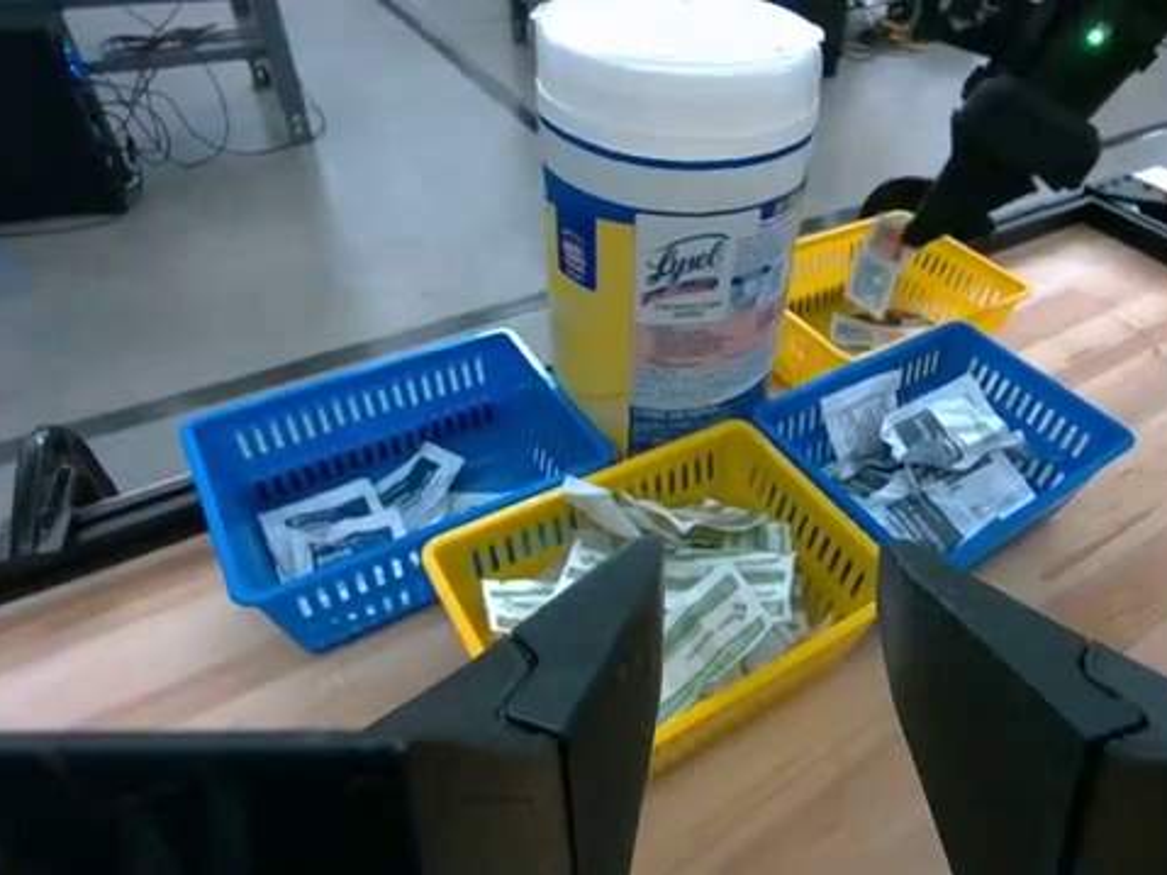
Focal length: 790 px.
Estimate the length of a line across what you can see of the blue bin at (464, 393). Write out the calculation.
Real size ≈ 15.1 cm
Edge pixels: (216, 547), (589, 426)
Size in the image = √((589 − 216)² + (547 − 426)²) = 392 px
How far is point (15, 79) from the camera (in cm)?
197.1
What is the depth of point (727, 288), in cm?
30.9
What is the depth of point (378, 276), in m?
2.108
